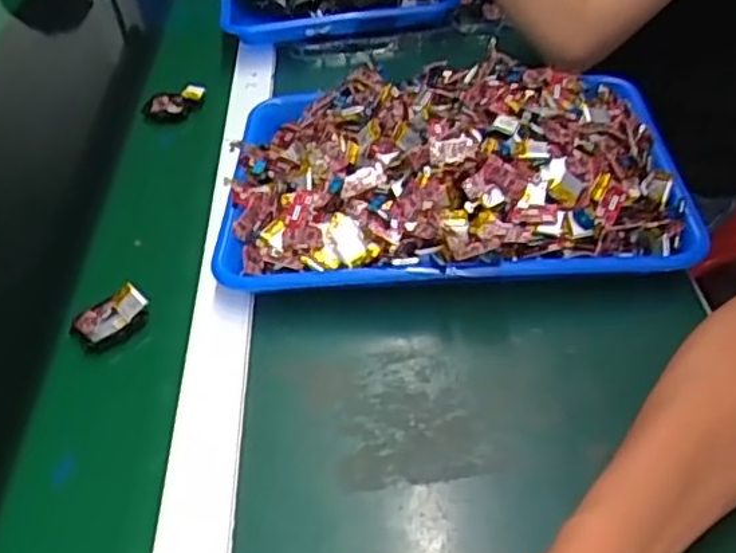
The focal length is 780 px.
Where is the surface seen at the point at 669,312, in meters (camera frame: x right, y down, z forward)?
(0.191, 0.023, 0.495)

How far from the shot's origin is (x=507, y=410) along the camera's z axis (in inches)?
17.89

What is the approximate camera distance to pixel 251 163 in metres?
0.592

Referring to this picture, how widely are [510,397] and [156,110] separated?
1.515 ft

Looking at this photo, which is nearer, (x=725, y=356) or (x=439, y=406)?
(x=725, y=356)

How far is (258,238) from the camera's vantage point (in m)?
0.555

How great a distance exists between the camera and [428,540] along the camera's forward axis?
1.322 feet

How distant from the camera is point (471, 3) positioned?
833 mm

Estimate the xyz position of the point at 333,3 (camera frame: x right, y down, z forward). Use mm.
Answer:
(-37, -287, 821)

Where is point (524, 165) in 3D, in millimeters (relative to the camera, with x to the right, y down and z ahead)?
(104, -73, 518)

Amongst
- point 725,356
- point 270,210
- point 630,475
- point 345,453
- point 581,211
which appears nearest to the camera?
point 630,475

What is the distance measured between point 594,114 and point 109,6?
4.819ft

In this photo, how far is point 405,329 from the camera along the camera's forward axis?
0.519m

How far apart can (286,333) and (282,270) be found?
0.044 m

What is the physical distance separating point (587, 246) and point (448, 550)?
0.222m

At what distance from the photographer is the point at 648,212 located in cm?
52.2

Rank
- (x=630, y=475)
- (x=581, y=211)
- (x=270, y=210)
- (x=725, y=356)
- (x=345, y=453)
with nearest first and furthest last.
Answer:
(x=630, y=475) → (x=725, y=356) → (x=345, y=453) → (x=581, y=211) → (x=270, y=210)

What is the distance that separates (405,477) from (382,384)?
0.224ft

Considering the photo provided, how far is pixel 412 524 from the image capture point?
410 millimetres

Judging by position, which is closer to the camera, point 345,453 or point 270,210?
point 345,453

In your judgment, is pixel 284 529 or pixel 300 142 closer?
pixel 284 529

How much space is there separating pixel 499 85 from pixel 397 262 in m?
0.187

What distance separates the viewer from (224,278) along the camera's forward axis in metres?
0.521
